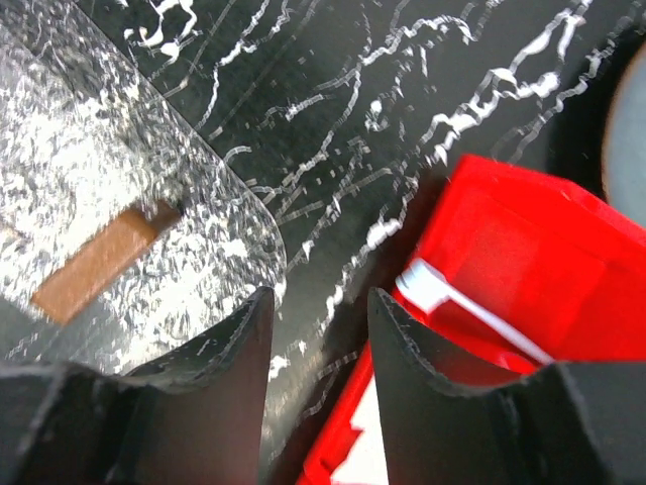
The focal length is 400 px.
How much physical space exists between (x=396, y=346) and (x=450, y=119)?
0.748 ft

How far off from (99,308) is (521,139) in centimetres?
31.5

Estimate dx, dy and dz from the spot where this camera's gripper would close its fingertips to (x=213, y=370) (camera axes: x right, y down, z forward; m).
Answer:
(-0.020, 0.004, -0.075)

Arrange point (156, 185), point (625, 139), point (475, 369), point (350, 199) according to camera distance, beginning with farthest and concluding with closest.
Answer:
point (625, 139)
point (350, 199)
point (156, 185)
point (475, 369)

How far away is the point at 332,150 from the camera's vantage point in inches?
10.35

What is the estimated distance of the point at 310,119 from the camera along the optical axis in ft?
0.841

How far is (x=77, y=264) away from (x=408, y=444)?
15.5 cm

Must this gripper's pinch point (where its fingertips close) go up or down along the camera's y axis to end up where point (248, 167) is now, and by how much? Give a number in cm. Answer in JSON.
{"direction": "up", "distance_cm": 7.0}

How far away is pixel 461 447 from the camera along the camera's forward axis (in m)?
0.056

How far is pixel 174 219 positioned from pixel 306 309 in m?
0.107

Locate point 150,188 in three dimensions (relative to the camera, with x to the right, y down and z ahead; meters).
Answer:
(-0.109, -0.036, 0.244)

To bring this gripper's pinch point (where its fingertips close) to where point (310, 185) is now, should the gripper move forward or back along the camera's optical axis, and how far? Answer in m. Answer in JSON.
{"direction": "forward", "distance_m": 0.115}

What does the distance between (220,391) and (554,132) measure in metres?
0.315

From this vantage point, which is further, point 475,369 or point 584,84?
point 584,84

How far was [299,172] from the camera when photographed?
0.261m

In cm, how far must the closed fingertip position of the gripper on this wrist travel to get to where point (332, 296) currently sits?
13.4

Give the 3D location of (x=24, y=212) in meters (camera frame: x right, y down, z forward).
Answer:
(-0.180, -0.020, 0.232)

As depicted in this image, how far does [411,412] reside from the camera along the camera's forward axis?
7.3cm

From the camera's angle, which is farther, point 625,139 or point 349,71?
point 625,139

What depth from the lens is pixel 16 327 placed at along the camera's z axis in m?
0.243

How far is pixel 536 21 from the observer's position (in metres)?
0.275

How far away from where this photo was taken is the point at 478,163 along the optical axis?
24.4 cm

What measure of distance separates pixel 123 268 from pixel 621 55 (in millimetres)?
366

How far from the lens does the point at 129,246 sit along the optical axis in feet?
0.555

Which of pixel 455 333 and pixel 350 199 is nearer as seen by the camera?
pixel 350 199

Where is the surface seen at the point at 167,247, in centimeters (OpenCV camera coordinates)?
(-10.2, 0.0, 25.2)

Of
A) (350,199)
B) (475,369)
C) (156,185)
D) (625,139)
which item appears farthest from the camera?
(625,139)
